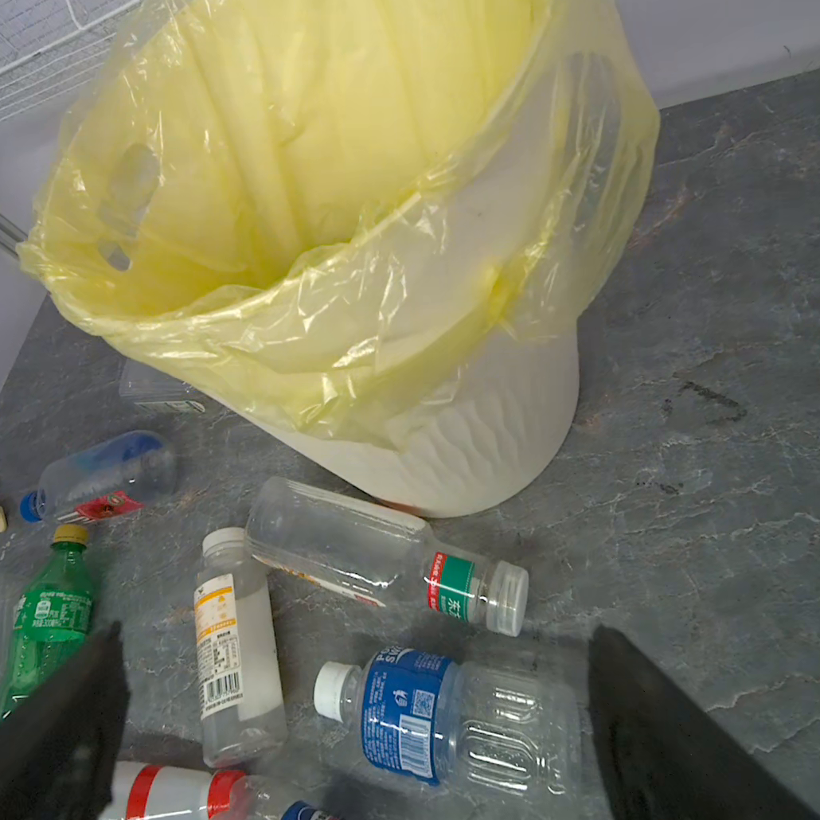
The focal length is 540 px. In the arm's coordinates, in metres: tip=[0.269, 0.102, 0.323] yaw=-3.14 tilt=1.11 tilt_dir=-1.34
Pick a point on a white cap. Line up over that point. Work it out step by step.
White cap: at (508, 582)
Spot straight below the gripper: (564, 715)
Gap right in the picture ≈ -0.015 m
Gap up in the picture ≈ 0.066 m
Picture right, in the arm's axes = (cos(yaw), sin(yaw)) = (cos(-3.14), sin(-3.14)) = (-1.000, -0.002)
Picture up, in the arm's axes = (-sin(yaw), cos(yaw)) = (0.002, -1.000)
Move = gap right × picture right + gap up × picture up = -0.015 × (-1.000, -0.002) + 0.066 × (0.002, -1.000) = (0.015, -0.066) m
New position = tip + move = (0.269, 0.102) + (0.015, -0.066) = (0.284, 0.036) m
Length of the move = √(0.015² + (-0.066)²) = 0.068 m
Already lined up (within 0.02 m)? 0.068 ≥ 0.02, so no
